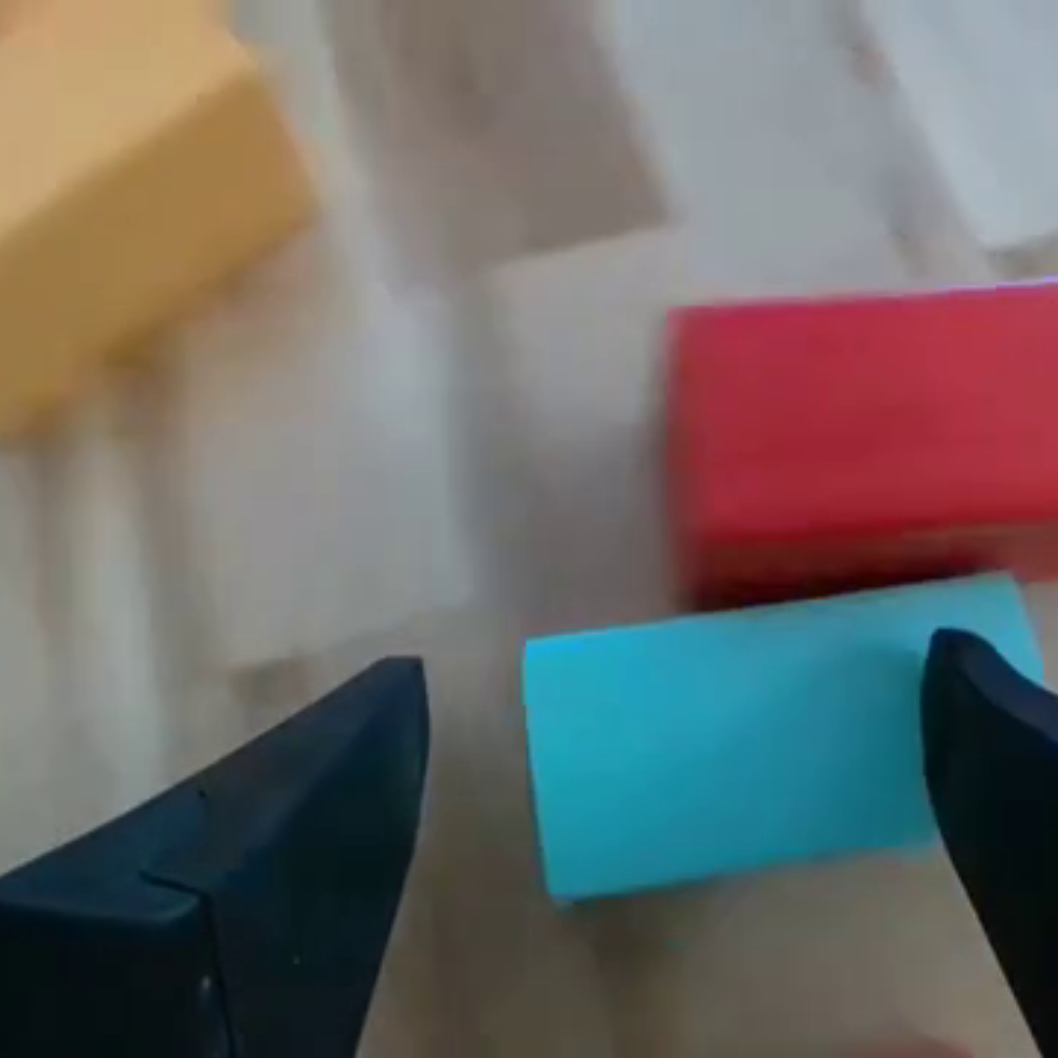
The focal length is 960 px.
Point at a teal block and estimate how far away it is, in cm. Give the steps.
Location: (721, 721)
Edge pixels: (768, 608), (806, 861)
Size in the image = sqrt((806 - 768)**2 + (861 - 608)**2) = 256 px
True size ~ 2.6 cm
Distance = focal length * true size / size in the image = 960 * 2.6 / 256 = 9.8 cm
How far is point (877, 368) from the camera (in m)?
0.10
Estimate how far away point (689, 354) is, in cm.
9.6
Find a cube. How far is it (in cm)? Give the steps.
Location: (956, 430)
Edge pixels: (935, 295), (959, 571)
Size in the image = sqrt((959 - 935)**2 + (571 - 295)**2) = 277 px
True size ~ 2.9 cm
Distance = focal length * true size / size in the image = 960 * 2.9 / 277 = 10.1 cm
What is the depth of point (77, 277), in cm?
11.8
